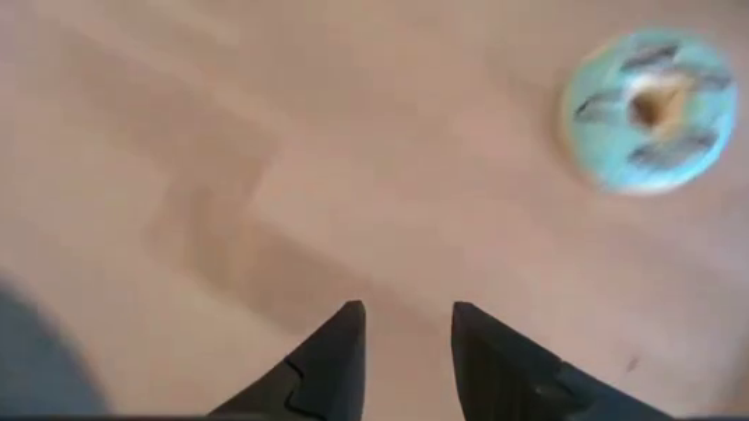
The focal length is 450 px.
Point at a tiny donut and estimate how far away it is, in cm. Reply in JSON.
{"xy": [647, 112], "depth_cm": 21.6}
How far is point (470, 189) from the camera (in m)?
0.25
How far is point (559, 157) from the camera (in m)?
0.24
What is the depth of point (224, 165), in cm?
26.0
